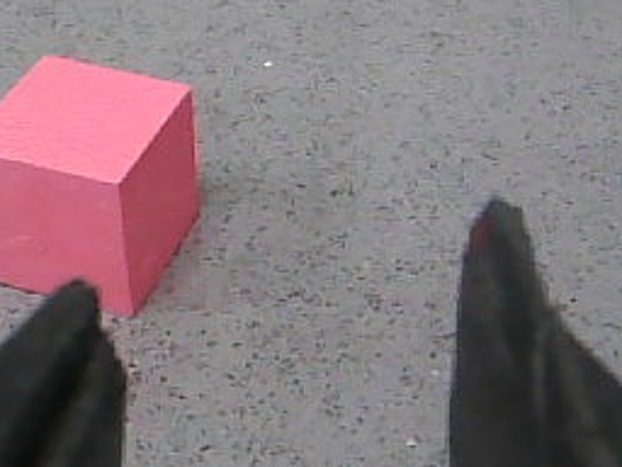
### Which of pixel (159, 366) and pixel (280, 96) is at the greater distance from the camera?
pixel (280, 96)

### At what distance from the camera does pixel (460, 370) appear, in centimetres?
12.7

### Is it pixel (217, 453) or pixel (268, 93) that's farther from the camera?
pixel (268, 93)

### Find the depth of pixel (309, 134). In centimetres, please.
50.5

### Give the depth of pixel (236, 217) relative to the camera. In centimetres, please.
46.5

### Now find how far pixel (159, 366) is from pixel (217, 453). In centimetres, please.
4.3

